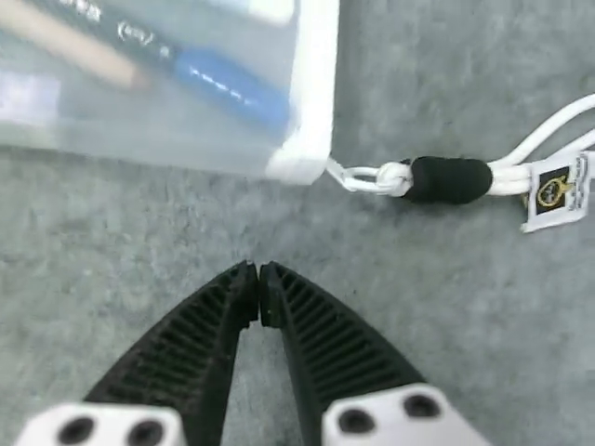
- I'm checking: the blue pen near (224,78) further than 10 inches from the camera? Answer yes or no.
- no
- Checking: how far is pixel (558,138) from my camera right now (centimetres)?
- about 16.9 centimetres
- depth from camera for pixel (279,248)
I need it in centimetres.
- about 14.6 centimetres
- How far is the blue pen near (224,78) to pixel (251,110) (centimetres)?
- about 1.5 centimetres
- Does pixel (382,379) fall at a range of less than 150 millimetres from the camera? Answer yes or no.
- yes
